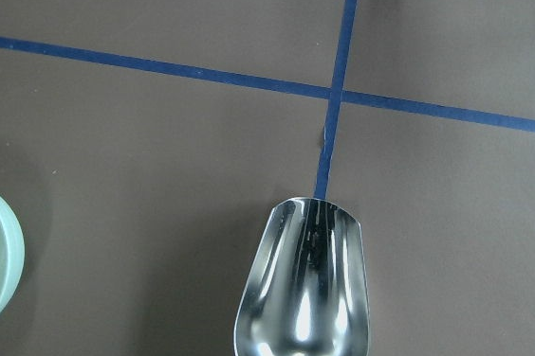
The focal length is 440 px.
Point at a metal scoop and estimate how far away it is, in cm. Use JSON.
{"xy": [304, 306], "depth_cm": 32.8}
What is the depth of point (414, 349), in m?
0.346
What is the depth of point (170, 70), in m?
0.378
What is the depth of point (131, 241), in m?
0.362
